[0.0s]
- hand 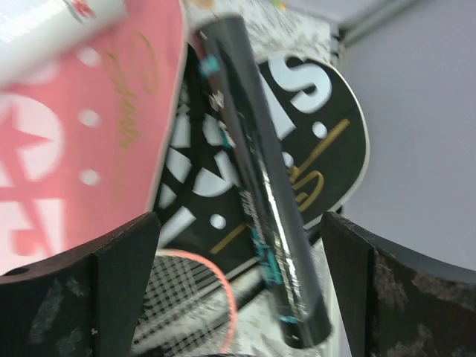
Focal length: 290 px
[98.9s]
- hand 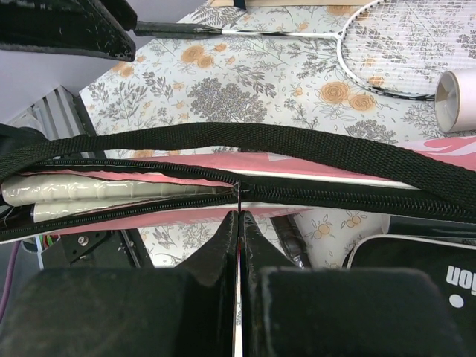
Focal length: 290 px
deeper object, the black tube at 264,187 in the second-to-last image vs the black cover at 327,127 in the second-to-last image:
black cover
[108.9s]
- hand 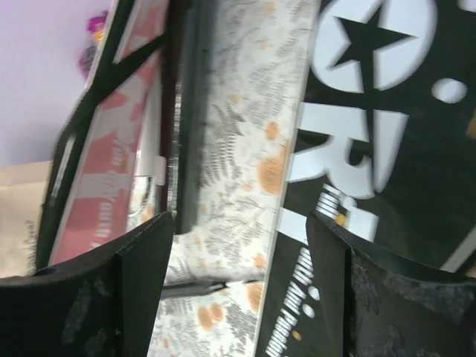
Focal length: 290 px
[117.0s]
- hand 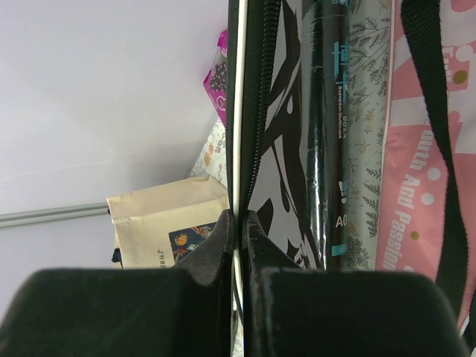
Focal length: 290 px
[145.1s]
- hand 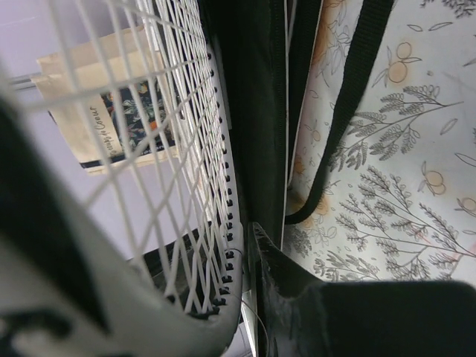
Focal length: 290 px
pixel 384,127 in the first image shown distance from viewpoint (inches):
17.4
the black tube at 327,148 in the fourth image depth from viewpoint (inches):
14.4
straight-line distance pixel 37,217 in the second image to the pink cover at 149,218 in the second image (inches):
2.8
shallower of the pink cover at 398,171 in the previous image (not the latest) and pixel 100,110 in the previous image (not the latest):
pink cover at 398,171 in the previous image (not the latest)
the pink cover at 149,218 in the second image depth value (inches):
6.8
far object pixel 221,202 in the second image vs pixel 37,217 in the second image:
pixel 37,217 in the second image
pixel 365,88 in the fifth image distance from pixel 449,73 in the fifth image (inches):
1.9
